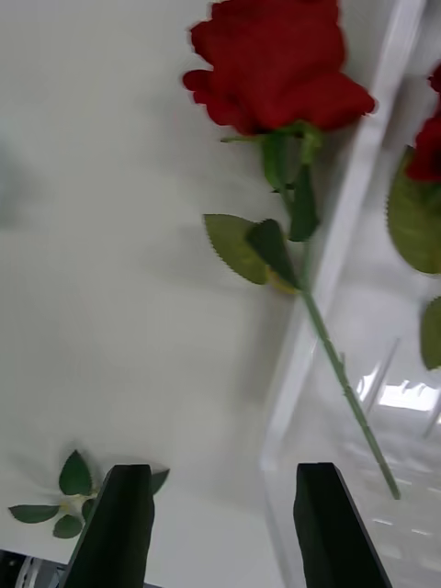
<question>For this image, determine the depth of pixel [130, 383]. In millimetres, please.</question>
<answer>About 303 mm</answer>
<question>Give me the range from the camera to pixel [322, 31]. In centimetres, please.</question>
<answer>About 15.3 cm</answer>
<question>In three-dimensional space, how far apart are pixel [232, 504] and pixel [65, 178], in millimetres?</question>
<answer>About 311 mm</answer>
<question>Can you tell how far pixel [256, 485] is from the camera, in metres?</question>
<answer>About 0.318 m</answer>
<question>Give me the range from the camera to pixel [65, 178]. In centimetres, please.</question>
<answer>About 25.6 cm</answer>
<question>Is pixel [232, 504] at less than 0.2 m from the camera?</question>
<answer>No</answer>
